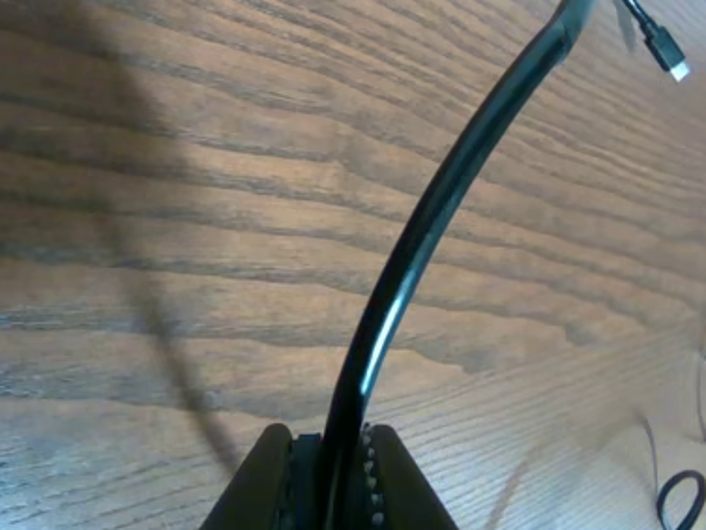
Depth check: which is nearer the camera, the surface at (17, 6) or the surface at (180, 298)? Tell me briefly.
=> The surface at (17, 6) sits closer.
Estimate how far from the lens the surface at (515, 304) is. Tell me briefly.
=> The camera is 24.4 cm from the surface at (515, 304).
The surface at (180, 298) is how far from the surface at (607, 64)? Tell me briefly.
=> Straight line: 23.6 cm.
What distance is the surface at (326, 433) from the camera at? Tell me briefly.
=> 9.1 cm from the camera.
